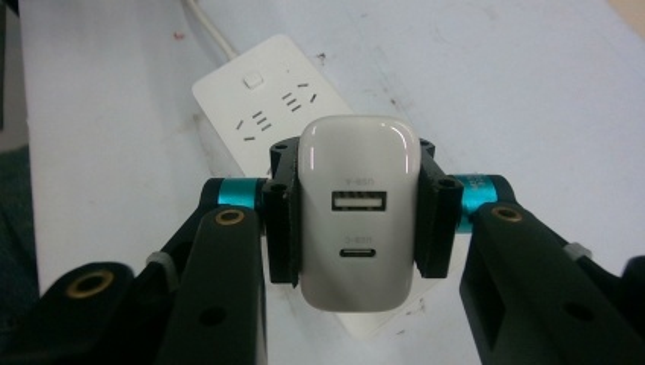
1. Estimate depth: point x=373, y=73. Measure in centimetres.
The depth is 27.5 centimetres.
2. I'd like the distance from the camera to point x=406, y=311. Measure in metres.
Around 0.211 metres.
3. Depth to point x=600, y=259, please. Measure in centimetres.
It's roughly 21.2 centimetres from the lens.
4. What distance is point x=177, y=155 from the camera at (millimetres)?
About 263 millimetres from the camera.
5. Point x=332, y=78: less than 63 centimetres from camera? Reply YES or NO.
YES
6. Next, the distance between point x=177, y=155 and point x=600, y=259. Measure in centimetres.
Looks like 30.8 centimetres.
